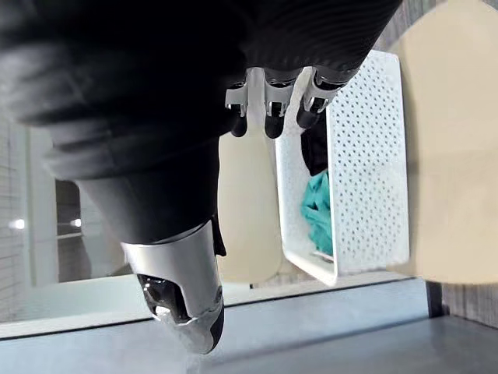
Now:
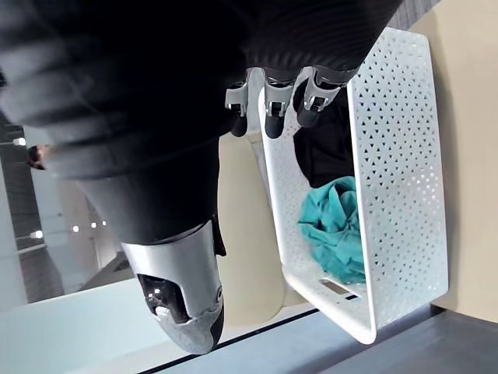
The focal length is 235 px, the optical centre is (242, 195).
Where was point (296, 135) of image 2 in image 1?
[303, 132]
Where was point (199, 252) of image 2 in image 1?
on the gripper
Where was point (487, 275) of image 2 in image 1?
[435, 238]
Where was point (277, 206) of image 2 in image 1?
[282, 191]
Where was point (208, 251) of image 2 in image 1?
on the gripper
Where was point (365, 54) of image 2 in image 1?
on the gripper
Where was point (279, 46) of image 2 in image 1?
on the gripper
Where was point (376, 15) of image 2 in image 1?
on the gripper
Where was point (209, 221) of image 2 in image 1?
on the gripper
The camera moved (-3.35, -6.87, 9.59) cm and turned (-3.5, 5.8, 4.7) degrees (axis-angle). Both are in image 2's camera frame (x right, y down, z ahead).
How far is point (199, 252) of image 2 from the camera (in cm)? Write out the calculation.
Match in image 1: it moves with the camera, so can't triangulate
Estimated depth ≈ 6.5 cm
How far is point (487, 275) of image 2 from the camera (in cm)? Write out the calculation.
Match in image 1: (435, 238)
Lens distortion: too large to triangulate
Estimated depth ≈ 24.7 cm
